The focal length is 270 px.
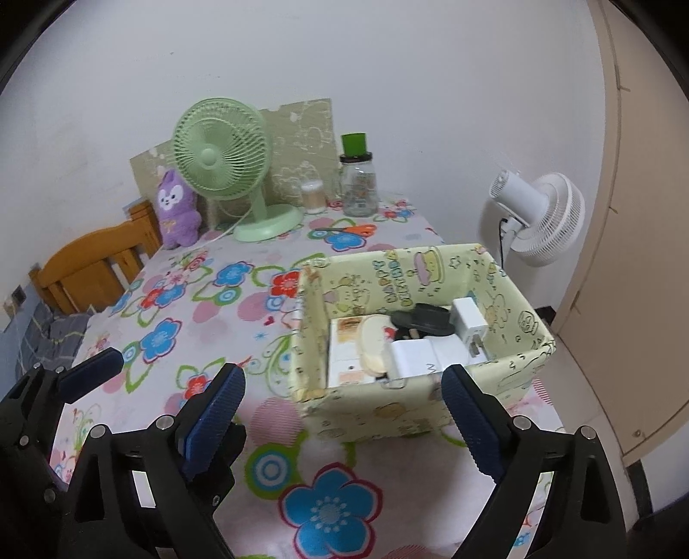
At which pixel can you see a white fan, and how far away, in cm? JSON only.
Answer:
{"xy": [538, 215], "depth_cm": 53.4}

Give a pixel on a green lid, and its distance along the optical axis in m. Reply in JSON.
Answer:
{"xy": [354, 145], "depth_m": 0.485}

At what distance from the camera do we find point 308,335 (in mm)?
210

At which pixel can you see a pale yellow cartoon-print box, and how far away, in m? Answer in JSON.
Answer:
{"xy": [388, 413], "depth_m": 0.159}

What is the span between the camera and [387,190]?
0.69 m

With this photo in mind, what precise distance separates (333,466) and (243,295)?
0.30m

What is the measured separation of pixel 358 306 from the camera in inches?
11.68

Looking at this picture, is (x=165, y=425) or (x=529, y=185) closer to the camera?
(x=165, y=425)

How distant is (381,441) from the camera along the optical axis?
0.21 meters

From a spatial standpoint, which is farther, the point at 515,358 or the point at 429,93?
the point at 429,93

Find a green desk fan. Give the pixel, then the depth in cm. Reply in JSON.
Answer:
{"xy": [224, 155], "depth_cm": 39.3}

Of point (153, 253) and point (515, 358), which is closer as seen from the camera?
point (515, 358)

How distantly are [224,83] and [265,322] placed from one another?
1.975 ft

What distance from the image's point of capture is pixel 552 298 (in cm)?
104.3

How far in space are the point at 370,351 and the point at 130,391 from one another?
338mm

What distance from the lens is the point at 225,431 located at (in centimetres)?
8.5

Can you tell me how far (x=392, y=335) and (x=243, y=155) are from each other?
390 millimetres

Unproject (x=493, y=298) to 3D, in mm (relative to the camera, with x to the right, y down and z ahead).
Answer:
(149, 4, 232)

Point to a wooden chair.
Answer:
(95, 267)

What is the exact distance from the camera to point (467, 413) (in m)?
0.09

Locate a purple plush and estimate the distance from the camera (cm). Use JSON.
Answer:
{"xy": [177, 211], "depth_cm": 55.2}

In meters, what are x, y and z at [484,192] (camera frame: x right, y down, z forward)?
(0.440, -0.318, 0.697)

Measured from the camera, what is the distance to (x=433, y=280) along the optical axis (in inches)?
11.05
